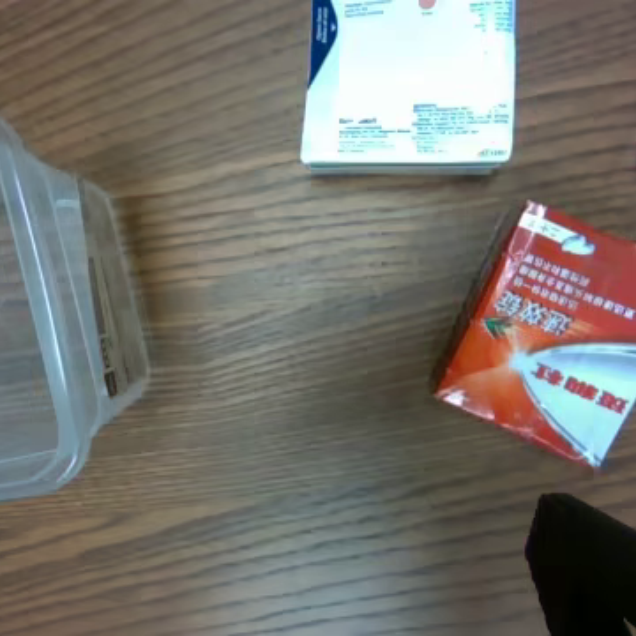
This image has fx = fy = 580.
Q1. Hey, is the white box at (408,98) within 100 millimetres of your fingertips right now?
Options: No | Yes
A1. No

